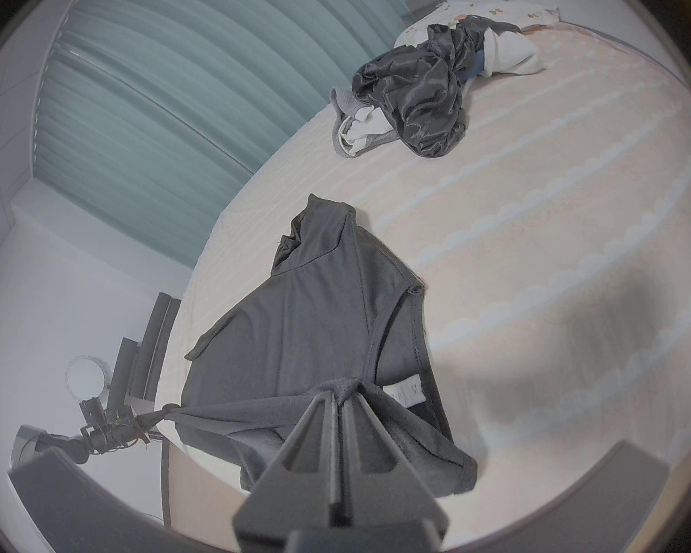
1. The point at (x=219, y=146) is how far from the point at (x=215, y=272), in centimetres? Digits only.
121.2
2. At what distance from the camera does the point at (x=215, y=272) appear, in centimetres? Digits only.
66.8
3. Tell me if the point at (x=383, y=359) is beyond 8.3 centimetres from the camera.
Yes.
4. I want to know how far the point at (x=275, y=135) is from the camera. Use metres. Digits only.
1.262
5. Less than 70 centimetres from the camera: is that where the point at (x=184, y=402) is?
Yes.
